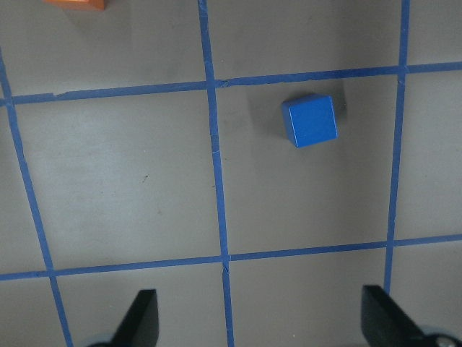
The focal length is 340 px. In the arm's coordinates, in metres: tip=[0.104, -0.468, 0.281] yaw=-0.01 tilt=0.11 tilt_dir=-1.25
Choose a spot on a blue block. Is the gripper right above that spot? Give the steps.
Blue block: at (308, 115)
Where the gripper would land: (233, 170)
Offset right in the image ≈ 0.083 m
Offset up in the image ≈ 0.072 m
Image right, in the arm's axes = (cos(yaw), sin(yaw)) = (cos(-0.01), sin(-0.01)) = (1.000, -0.010)
Image up, in the arm's axes = (-sin(yaw), cos(yaw)) = (0.010, 1.000)
Move = offset right · image right + offset up · image up = 0.083 · (1.000, -0.010) + 0.072 · (0.010, 1.000) = (0.084, 0.071) m
Target = tip + move = (0.104, -0.468) + (0.084, 0.071) = (0.188, -0.397) m
Length of the move = √(0.084² + 0.071²) = 0.110 m
Lined up (within 0.02 m)? 0.110 ≥ 0.02, so no
